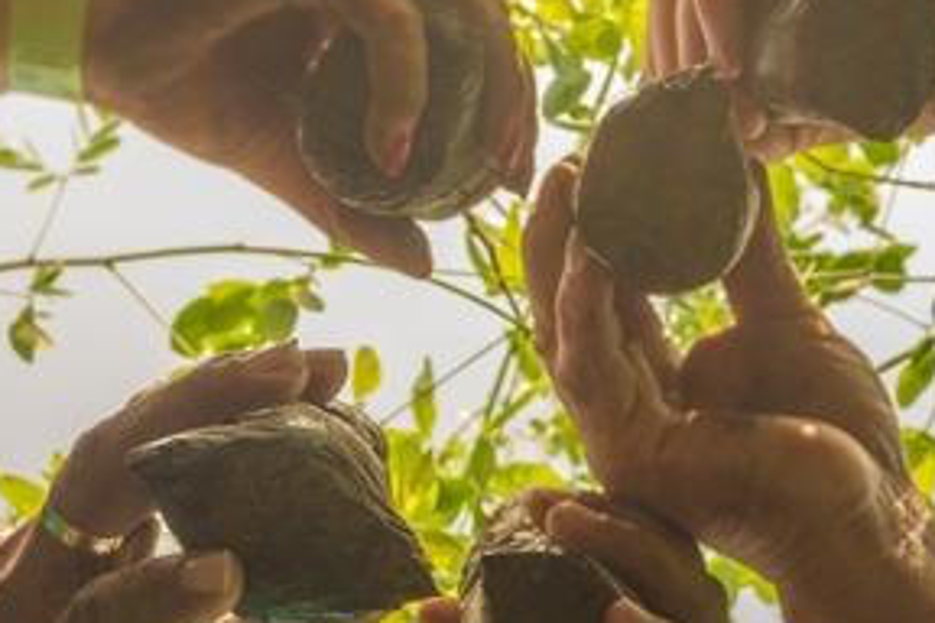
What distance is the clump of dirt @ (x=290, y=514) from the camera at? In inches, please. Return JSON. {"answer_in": 19.5}
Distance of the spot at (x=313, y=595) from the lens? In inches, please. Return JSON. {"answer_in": 19.9}
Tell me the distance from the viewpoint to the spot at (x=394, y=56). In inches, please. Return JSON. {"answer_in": 22.2}
